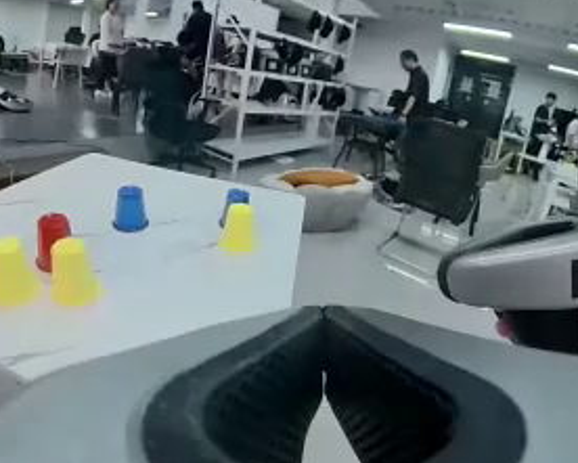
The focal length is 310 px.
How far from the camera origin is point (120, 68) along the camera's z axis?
9.353ft

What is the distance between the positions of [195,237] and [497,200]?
12.629 feet

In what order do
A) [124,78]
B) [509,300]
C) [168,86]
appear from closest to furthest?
[509,300] → [168,86] → [124,78]

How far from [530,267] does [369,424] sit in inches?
4.12

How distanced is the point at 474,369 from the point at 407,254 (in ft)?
7.547

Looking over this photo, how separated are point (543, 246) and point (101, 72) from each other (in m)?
4.936

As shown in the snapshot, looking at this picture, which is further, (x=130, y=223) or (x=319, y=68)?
(x=319, y=68)

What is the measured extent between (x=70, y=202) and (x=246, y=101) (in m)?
2.537

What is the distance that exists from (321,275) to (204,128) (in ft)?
5.887

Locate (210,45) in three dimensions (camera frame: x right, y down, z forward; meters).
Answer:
(-0.838, -1.842, 2.790)

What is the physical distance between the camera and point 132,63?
8.840 feet

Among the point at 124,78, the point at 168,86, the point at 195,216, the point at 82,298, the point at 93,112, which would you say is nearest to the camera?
the point at 82,298

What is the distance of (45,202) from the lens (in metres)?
0.626

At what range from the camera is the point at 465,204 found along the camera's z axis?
1.722m

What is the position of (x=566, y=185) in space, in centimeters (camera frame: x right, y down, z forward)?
(208.7, -23.9, 187.6)

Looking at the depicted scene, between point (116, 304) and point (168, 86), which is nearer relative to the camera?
point (116, 304)

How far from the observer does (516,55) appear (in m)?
3.741

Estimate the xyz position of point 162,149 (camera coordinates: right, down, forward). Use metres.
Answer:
(-1.209, -0.731, 2.833)

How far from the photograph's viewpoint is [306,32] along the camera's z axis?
3.291 metres

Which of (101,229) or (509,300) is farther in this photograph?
(101,229)

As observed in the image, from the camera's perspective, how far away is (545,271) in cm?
12.6

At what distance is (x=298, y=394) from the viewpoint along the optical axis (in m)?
0.103

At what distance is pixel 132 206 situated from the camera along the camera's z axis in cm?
59.9
